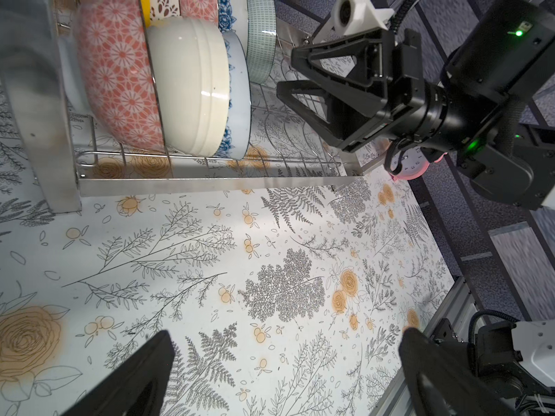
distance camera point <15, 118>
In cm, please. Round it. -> 12
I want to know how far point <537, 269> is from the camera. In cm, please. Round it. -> 54
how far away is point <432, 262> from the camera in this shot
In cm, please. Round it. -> 58
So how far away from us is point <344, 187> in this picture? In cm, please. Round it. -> 46
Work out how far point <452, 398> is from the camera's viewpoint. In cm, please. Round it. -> 6
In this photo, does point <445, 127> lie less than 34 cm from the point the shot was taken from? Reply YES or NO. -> YES
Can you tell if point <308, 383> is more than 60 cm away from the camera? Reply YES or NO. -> NO
